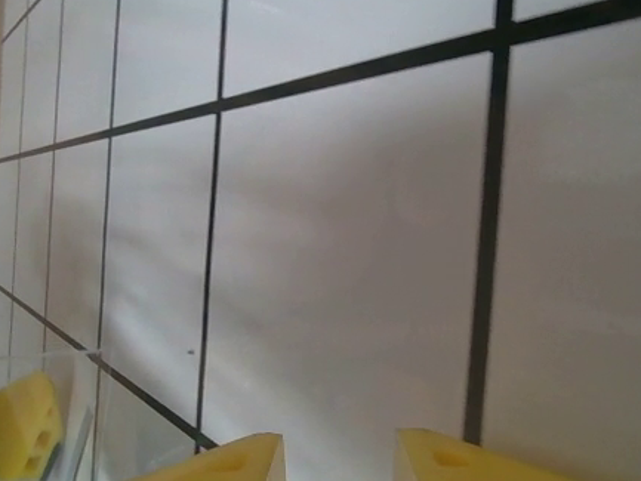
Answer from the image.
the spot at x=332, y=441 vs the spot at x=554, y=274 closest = The spot at x=554, y=274
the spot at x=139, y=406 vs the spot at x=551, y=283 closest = The spot at x=551, y=283
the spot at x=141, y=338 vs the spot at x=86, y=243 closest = The spot at x=141, y=338
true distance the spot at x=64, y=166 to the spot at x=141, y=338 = 5.6 in
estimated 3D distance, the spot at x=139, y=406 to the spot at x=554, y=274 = 6.8 in
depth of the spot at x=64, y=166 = 12.4 in
